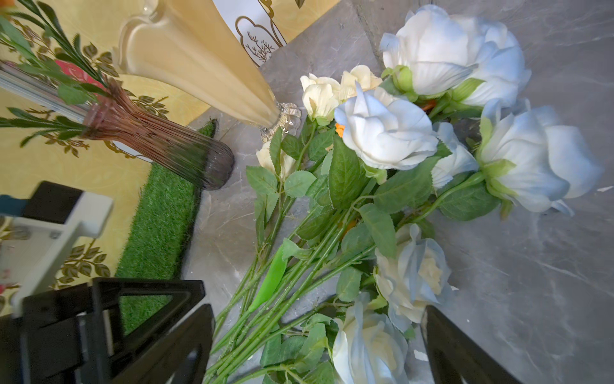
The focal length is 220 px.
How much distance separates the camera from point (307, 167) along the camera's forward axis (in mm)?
322

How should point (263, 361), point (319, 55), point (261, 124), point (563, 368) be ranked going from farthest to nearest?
point (319, 55) > point (261, 124) > point (263, 361) > point (563, 368)

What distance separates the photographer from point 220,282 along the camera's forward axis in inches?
14.37

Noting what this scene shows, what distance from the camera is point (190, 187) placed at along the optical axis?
50.8 centimetres

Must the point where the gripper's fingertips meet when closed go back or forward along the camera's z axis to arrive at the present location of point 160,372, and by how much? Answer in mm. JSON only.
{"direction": "back", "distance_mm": 27}

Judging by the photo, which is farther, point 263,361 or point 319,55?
point 319,55

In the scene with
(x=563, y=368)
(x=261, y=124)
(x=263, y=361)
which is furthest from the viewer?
(x=261, y=124)

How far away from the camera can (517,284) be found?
6.88 inches

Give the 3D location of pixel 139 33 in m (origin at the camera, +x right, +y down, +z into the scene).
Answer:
(-0.169, -0.143, 0.208)

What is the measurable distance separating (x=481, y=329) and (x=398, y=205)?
12.0 cm

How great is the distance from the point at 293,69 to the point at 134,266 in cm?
58.2

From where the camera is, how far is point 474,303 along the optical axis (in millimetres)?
185

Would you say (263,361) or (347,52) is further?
(347,52)

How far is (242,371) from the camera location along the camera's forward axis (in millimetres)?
282

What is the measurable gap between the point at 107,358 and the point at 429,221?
27.8cm

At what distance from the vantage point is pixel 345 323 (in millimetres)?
182

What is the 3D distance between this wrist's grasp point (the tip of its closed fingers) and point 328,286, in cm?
17.3

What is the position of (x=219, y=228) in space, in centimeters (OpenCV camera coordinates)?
(-18.2, 6.5, 41.5)

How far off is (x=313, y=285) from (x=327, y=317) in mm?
40

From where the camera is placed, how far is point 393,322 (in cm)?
16.6

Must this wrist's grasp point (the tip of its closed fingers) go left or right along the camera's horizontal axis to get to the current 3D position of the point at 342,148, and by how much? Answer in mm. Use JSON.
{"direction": "right", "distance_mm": 21}

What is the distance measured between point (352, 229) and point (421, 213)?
0.070 metres

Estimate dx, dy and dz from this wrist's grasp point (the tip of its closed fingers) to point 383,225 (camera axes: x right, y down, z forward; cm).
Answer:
(5.5, -2.7, 7.7)

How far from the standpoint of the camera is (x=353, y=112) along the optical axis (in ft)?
0.539

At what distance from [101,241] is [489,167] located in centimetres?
86.6

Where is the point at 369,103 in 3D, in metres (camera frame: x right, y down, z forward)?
(0.040, -0.060, 0.155)

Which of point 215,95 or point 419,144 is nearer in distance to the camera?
point 419,144
